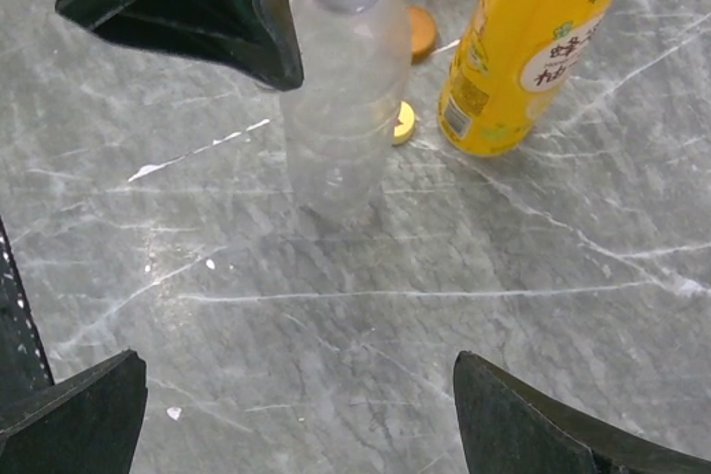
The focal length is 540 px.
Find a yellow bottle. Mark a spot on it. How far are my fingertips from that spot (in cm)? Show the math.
Where the fingertips would meet: at (297, 365), depth ~ 14.9 cm
Yellow bottle: at (533, 23), depth ~ 25.4 cm
Forward = object depth - fingertip depth = 25.4 - 14.9 = 10.5 cm
Right of the fingertips ~ 10.8 cm
Down from the fingertips ~ -14.9 cm
Total distance = sqrt(forward**2 + right**2 + down**2) = sqrt(10.5**2 + 10.8**2 + (-14.9)**2) = 21.2 cm
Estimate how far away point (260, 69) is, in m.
0.195
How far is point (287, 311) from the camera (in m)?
0.377
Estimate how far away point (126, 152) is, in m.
0.401
